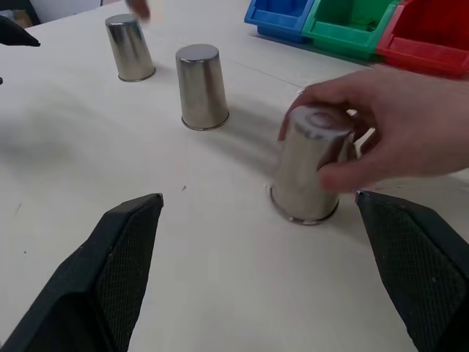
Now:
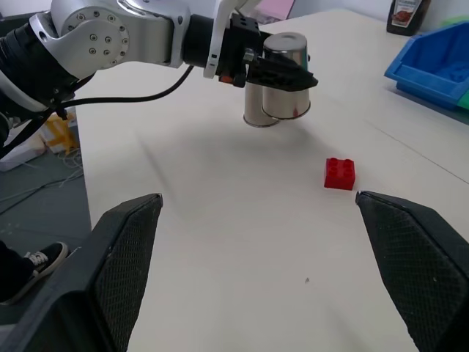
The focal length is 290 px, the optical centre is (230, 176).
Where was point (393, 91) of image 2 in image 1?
[256, 35]
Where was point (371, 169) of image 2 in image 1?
[238, 96]
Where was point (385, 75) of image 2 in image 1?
[245, 21]
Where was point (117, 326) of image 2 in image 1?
on the gripper
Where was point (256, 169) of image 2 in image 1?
[134, 116]
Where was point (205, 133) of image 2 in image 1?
[79, 96]
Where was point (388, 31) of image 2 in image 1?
out of view
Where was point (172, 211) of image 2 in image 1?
[50, 168]
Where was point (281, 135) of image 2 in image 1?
[156, 85]
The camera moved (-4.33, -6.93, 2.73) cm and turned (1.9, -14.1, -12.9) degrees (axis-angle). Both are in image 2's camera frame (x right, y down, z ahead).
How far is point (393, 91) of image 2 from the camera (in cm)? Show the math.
In image 1: (256, 35)
Lens distortion: small
With the camera's turn undone = (256, 35) rotated by (-1.9, 14.1, 12.9) degrees = (362, 56)
Shift in y = 56 - 91 = -35 px
Pixels from centre = 56 - 176 = -120 px
Depth = (focal length * move down - pixels from centre * move ahead) / shift = (290 * (-6.93) - (-120) * 2.73) / (-35) = (-2009.7 - (-327.6)) / (-35) = -1682.1 / (-35) = 48.1 cm
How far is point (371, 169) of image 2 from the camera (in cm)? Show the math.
In image 1: (238, 96)
Lens distortion: small
With the camera's turn undone = (238, 96) rotated by (-1.9, 14.1, 12.9) degrees = (328, 115)
Shift in y = 115 - 169 = -54 px
Pixels from centre = 115 - 176 = -61 px
Depth = (focal length * move down - pixels from centre * move ahead) / shift = (290 * (-6.93) - (-61) * 2.73) / (-54) = (-2009.7 - (-166.53)) / (-54) = -1843.17 / (-54) = 34.1 cm
